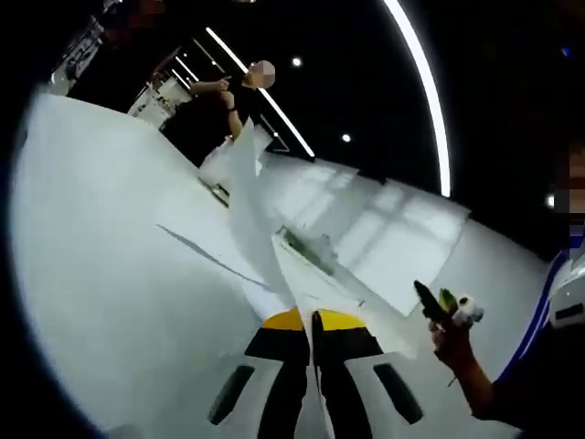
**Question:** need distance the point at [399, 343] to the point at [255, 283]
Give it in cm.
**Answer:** 107.1 centimetres

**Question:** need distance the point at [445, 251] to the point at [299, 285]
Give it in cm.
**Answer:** 245.9 centimetres

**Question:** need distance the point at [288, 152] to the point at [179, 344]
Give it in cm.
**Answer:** 614.4 centimetres

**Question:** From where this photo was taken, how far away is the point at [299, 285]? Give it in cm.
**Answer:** 55.0 centimetres

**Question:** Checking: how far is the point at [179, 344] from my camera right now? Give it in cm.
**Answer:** 9.0 centimetres

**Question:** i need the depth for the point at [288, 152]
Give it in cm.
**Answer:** 579.8 centimetres

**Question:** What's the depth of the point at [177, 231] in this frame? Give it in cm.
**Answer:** 22.6 centimetres

